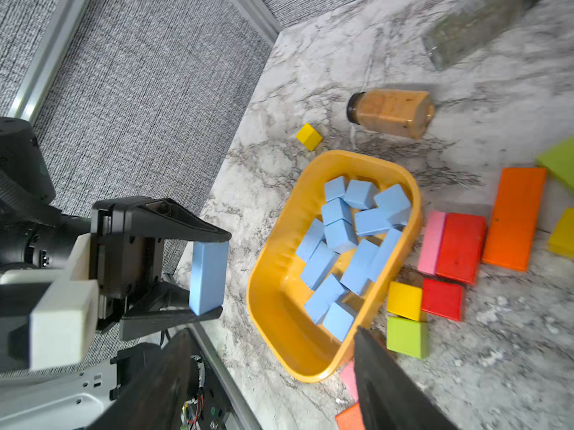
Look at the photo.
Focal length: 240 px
Q1. Which of point (x=93, y=187) and point (x=516, y=154) is at the greater distance from the camera?
A1. point (x=93, y=187)

Q2. Estimate the distance that separates point (x=363, y=133) and point (x=86, y=160). (in centimeters) No need to be exact.
A2. approximately 61 cm

Q3. point (x=383, y=352) further from lens than point (x=86, y=160)
A3. no

Q4. How do point (x=539, y=28) and point (x=528, y=362) compare, which is closer to the camera?
A4. point (x=528, y=362)

